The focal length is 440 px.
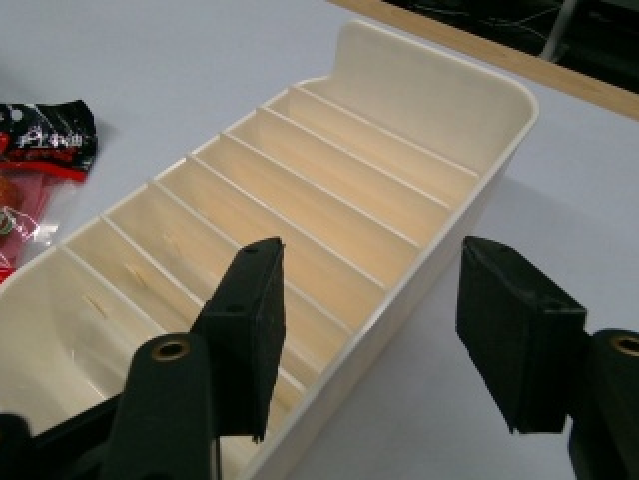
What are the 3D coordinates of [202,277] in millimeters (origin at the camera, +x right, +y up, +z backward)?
(-64, -20, -241)

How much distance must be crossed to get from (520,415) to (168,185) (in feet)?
0.648

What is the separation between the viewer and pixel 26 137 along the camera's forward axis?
0.306 meters

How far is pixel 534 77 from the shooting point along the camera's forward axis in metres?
0.395

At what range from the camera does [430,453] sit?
19.4cm

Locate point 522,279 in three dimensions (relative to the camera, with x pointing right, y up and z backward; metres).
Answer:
(0.037, -0.007, -0.078)

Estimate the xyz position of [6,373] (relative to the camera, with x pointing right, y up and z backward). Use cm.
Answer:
(-11.4, -4.8, -16.1)

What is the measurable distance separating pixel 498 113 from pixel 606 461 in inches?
7.46

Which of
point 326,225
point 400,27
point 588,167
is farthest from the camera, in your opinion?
point 400,27

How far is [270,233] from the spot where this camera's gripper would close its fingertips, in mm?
106

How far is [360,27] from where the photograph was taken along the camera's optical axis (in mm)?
241

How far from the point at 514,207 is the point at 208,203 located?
193mm

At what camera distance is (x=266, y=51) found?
0.391 metres

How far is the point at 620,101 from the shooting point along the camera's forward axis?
37.8cm

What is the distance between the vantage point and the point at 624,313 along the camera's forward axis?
0.236 meters

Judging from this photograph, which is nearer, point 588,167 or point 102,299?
point 102,299

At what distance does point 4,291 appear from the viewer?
0.182 metres

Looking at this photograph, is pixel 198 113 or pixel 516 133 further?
pixel 198 113

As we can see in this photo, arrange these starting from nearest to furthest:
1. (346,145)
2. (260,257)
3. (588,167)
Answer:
(260,257) → (346,145) → (588,167)

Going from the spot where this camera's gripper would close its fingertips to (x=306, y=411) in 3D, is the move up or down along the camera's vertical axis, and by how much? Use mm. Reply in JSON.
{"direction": "down", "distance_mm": 39}

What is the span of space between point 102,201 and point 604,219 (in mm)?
326

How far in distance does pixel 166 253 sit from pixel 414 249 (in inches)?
5.45

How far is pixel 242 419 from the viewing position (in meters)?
0.076

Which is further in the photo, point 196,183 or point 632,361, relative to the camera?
point 196,183

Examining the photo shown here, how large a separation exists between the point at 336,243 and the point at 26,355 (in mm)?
147

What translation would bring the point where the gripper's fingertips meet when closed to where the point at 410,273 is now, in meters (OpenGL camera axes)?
(0.017, -0.004, -0.028)

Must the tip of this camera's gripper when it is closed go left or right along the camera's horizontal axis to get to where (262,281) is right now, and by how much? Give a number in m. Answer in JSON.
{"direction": "left", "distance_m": 0.024}
